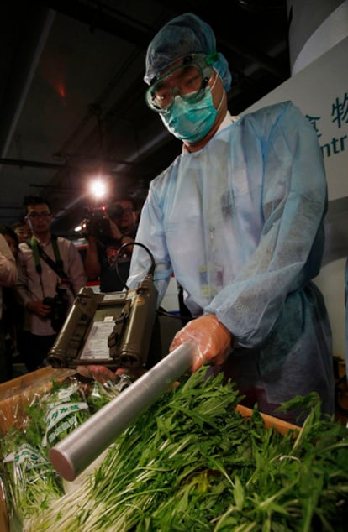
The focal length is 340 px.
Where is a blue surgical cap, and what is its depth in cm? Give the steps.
Position in the image: (183, 45)
Edge pixels: (148, 47), (215, 47)
Apparent size = 215 − 148 = 67 px
Actual size ≈ 19.7 cm
Distance from the camera = focal length × actual size / apparent size = 340 × 19.7 / 67 = 100.0 cm
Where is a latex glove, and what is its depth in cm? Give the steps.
Position in the image: (205, 340)
Edge pixels: (176, 332), (230, 348)
Apparent size = √((230 − 176)² + (348 − 332)²) = 56 px
Actual size ≈ 11.3 cm
Distance from the camera = focal length × actual size / apparent size = 340 × 11.3 / 56 = 68.6 cm
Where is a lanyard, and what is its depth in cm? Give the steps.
Position in the image: (46, 258)
Edge pixels: (34, 237), (44, 296)
Apparent size = √((44 − 34)² + (296 − 237)²) = 60 px
Actual size ≈ 35.7 cm
Distance from the camera = focal length × actual size / apparent size = 340 × 35.7 / 60 = 202.3 cm
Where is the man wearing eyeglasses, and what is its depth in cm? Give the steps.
Position in the image: (238, 225)
Edge pixels: (184, 13), (288, 419)
Apparent size = √((288 − 184)² + (419 − 13)²) = 419 px
Actual size ≈ 109.7 cm
Distance from the camera = focal length × actual size / apparent size = 340 × 109.7 / 419 = 89.0 cm
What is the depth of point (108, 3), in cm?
251.0
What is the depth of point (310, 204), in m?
0.756
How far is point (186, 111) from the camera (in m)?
0.977
